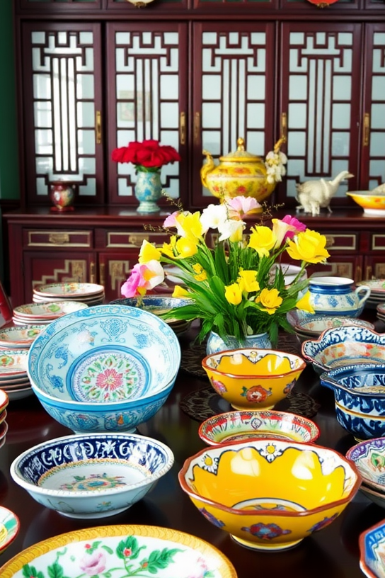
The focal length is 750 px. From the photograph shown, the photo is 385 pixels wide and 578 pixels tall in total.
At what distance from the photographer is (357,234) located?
148 inches

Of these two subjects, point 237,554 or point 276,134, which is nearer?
point 237,554

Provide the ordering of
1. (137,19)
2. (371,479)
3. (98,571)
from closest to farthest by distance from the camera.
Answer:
(98,571), (371,479), (137,19)

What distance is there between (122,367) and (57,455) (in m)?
0.32

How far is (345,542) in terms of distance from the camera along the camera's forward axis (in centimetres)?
98

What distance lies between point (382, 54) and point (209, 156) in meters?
1.10

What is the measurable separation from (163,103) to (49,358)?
2954mm

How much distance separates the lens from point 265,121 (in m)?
4.09

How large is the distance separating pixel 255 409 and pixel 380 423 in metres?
0.27

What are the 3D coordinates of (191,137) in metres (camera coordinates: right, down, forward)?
(-0.01, -0.84, 4.12)

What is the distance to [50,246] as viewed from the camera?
3943 millimetres

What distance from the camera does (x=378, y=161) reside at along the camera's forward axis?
162 inches

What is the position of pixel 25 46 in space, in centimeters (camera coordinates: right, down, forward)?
(-92, -133, 407)

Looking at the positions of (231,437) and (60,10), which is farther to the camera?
(60,10)

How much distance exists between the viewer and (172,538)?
2.91ft

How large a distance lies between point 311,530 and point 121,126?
3529mm

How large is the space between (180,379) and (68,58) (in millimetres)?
2917

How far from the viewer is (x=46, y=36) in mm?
4076

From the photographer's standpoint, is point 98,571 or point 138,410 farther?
point 138,410

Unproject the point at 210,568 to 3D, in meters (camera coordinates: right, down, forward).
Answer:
(0.02, 0.31, 0.84)

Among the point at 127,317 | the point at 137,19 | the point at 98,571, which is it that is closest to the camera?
the point at 98,571

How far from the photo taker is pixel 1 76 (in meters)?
4.30

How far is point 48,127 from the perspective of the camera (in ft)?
13.8
